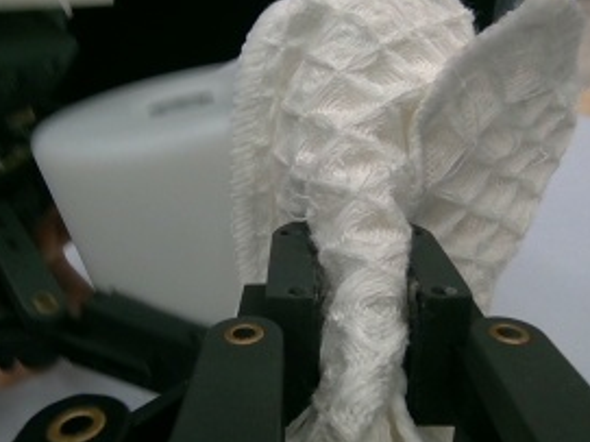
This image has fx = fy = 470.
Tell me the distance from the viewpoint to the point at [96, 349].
128 millimeters

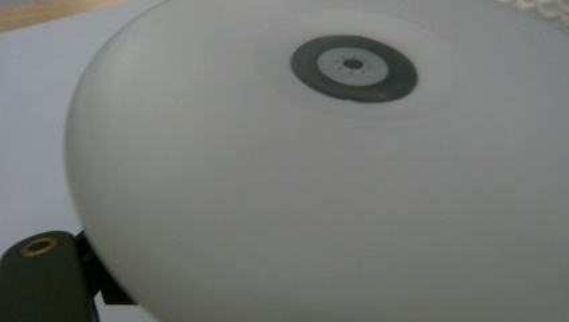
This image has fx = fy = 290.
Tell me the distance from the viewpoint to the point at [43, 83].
220 millimeters

